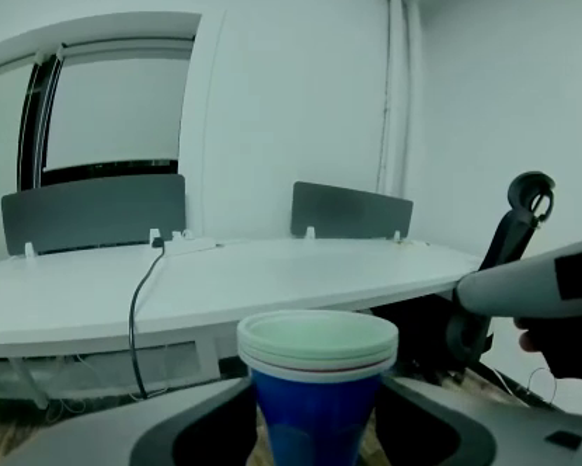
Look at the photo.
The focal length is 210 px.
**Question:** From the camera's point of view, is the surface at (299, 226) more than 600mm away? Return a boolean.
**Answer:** true

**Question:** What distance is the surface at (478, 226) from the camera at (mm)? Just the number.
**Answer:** 964

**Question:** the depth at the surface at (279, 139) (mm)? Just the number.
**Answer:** 970

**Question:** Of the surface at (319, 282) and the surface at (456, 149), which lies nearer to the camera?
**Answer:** surface at (319, 282)

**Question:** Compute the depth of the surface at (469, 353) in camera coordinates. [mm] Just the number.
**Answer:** 583

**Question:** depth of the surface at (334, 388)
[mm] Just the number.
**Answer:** 56

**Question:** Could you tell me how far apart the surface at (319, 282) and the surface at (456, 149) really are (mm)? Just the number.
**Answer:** 1317

